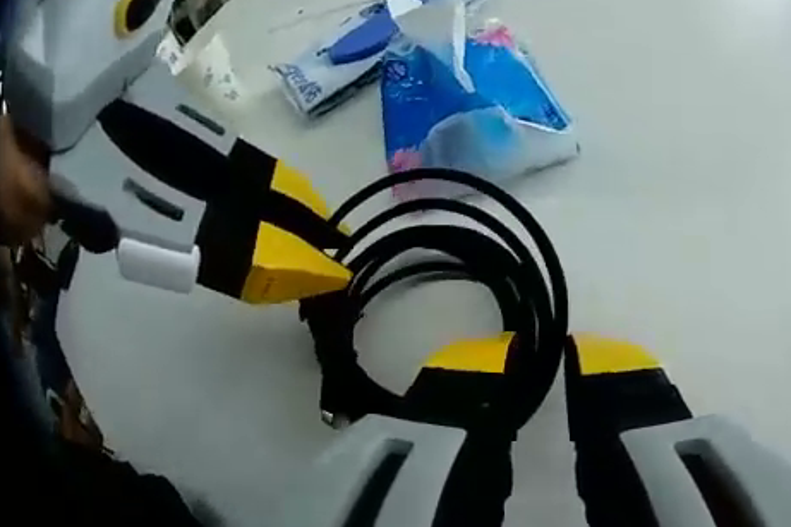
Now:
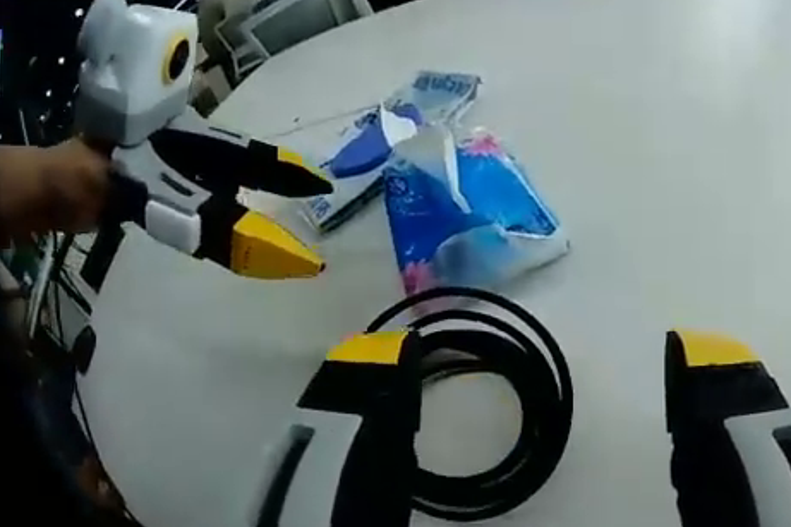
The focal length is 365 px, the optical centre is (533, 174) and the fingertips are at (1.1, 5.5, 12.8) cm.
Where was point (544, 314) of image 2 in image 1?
[545, 218]
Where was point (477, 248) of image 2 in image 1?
[477, 134]
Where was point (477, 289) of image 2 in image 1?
[473, 175]
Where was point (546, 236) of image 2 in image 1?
[555, 130]
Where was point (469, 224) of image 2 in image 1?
[471, 104]
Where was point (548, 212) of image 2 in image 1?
[559, 108]
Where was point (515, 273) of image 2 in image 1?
[516, 171]
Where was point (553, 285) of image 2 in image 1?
[556, 189]
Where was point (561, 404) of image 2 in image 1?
[554, 322]
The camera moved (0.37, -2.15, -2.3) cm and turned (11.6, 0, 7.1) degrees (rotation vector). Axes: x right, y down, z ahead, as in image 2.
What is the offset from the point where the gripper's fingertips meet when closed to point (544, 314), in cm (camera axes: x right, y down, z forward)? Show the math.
Match in image 1: (545, 218)
Lens distortion: too large to triangulate
Depth ≈ 20.1 cm
Right of the camera ≈ 0.6 cm
Down from the camera ≈ 8.2 cm
From the fingertips = (right, down, depth) - fingertips = (0.6, 8.2, 20.1) - (1.1, 5.5, 12.8) = (-0.5, 2.7, 7.3) cm
Between the fingers? no
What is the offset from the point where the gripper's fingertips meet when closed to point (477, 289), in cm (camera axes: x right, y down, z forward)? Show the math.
Match in image 1: (473, 175)
Lens distortion: too large to triangulate
Depth ≈ 20.4 cm
Right of the camera ≈ -3.3 cm
Down from the camera ≈ 6.7 cm
From the fingertips = (right, down, depth) - fingertips = (-3.3, 6.7, 20.4) - (1.1, 5.5, 12.8) = (-4.4, 1.2, 7.6) cm
Between the fingers? no
